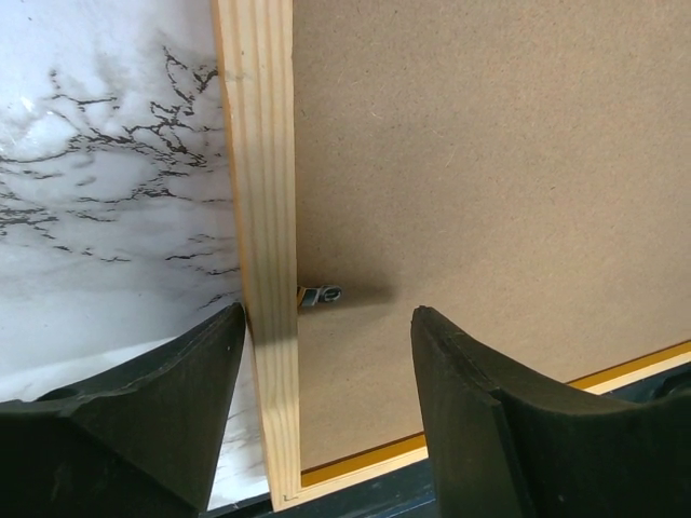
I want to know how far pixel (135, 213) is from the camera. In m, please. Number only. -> 0.118
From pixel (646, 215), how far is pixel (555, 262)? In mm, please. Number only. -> 51
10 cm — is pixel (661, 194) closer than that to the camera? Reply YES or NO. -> NO
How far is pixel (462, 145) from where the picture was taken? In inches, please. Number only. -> 5.4
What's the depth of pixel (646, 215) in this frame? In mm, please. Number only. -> 196
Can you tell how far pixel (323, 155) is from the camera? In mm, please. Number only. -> 123
